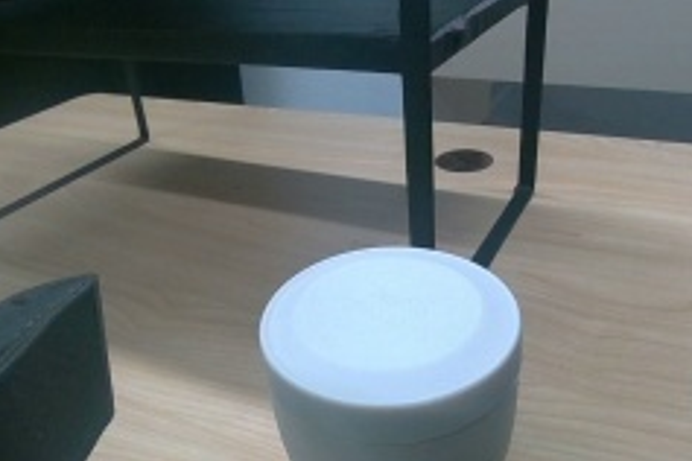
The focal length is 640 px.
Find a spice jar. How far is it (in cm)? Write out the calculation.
Location: (389, 334)
Endpoints: (278, 425), (512, 425)
Size in pixels = 512 - 278 = 234 px
Physical size ≈ 5.0 cm
Distance from the camera = focal length · physical size / size in pixels = 640 · 5.0 / 234 = 13.7 cm
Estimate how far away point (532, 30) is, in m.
0.536
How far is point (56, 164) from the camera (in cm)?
80.4
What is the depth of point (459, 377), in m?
0.124
